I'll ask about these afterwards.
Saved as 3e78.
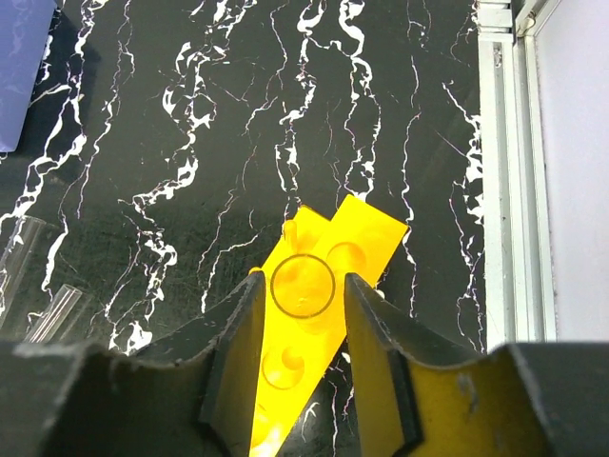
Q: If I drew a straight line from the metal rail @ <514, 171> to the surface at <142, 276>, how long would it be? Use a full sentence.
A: The real-world distance between the metal rail @ <514, 171> and the surface at <142, 276> is approximately 32.5 centimetres.
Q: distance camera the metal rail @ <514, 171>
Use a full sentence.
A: The z-distance from the camera to the metal rail @ <514, 171> is 32.1 centimetres.
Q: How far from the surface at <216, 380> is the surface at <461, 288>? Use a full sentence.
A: distance from the surface at <461, 288> to the surface at <216, 380> is roughly 25.3 centimetres
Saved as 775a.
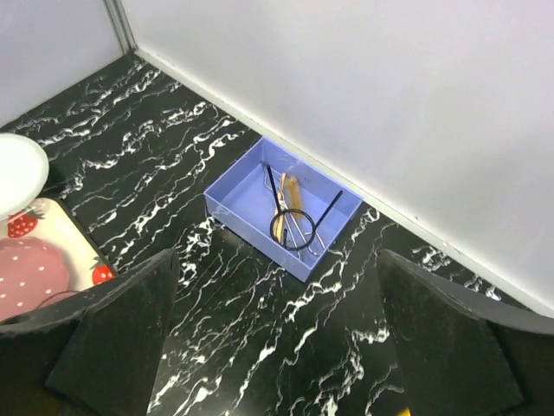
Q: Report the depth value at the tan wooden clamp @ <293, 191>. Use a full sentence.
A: The z-distance from the camera to the tan wooden clamp @ <293, 191> is 65.6 centimetres.
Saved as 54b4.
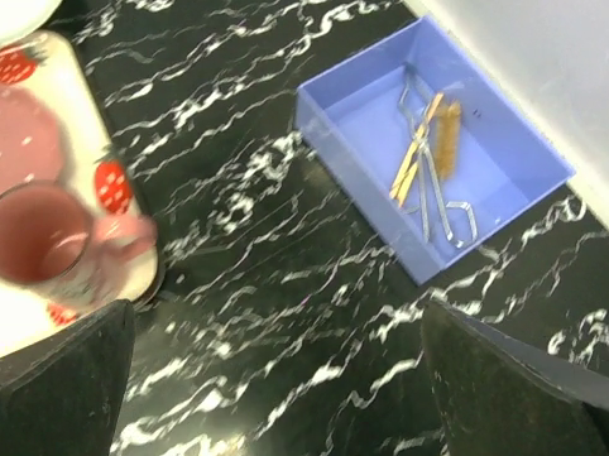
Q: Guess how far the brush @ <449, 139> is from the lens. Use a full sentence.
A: The brush @ <449, 139> is at a depth of 54.6 centimetres.
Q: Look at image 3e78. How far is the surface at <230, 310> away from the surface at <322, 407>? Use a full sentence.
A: The distance from the surface at <230, 310> to the surface at <322, 407> is 19.7 centimetres.
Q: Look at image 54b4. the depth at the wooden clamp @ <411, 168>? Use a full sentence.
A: The camera sees the wooden clamp @ <411, 168> at a depth of 53.6 centimetres.
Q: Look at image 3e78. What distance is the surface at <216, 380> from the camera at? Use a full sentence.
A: The surface at <216, 380> has a depth from the camera of 7.2 centimetres.
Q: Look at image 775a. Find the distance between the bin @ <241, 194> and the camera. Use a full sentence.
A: The bin @ <241, 194> is at a depth of 66.3 centimetres.
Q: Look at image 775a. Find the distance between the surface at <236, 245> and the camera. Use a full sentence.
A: The estimated depth of the surface at <236, 245> from the camera is 61.6 centimetres.
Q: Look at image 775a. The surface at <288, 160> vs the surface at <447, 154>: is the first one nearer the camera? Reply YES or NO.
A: NO
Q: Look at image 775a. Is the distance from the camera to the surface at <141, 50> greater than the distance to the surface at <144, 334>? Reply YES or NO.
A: YES
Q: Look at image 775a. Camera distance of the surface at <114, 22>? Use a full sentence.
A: The distance between the lens and the surface at <114, 22> is 80.2 centimetres.
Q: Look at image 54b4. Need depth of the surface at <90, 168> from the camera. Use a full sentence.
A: Along the camera's viewing axis, the surface at <90, 168> is 51.9 centimetres out.
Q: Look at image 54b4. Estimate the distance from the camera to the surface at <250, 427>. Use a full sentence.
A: Relative to the camera, the surface at <250, 427> sits at a depth of 44.7 centimetres.
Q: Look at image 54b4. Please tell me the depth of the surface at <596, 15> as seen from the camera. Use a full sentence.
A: The camera sees the surface at <596, 15> at a depth of 47.0 centimetres.
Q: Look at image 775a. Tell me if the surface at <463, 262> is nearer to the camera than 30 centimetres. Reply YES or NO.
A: NO
